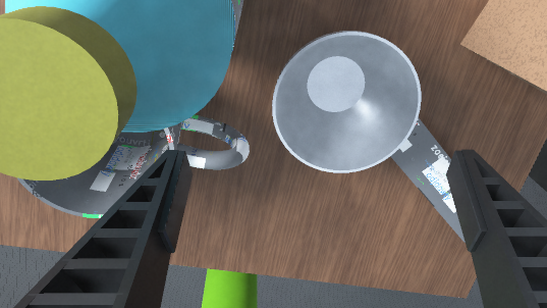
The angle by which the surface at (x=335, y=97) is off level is 0°.
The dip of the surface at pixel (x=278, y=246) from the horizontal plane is 0°.
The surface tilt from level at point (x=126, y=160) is 85°.
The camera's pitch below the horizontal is 62°.
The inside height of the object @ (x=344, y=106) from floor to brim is 40 mm.
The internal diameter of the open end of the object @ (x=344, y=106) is 82 mm.
